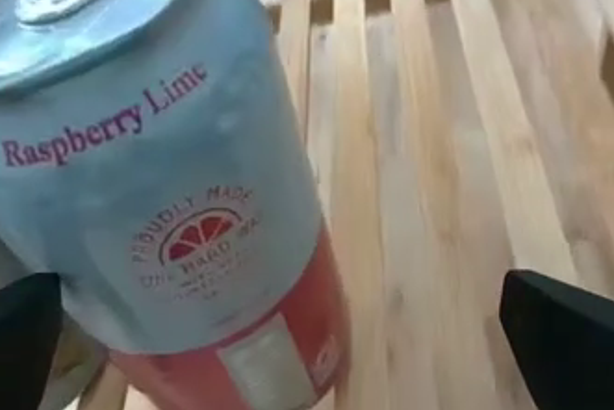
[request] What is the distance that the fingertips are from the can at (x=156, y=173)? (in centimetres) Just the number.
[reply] 3.5
